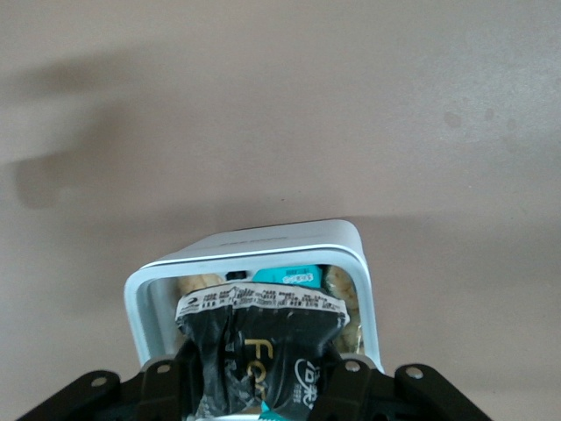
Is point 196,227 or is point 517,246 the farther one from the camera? point 196,227
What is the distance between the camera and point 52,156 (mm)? 355 millimetres
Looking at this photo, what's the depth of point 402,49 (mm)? 268 millimetres
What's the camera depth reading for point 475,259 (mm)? 281 millimetres
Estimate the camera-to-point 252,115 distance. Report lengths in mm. 303 millimetres
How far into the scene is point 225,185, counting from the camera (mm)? 318 millimetres
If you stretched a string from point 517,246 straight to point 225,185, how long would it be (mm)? 253 millimetres
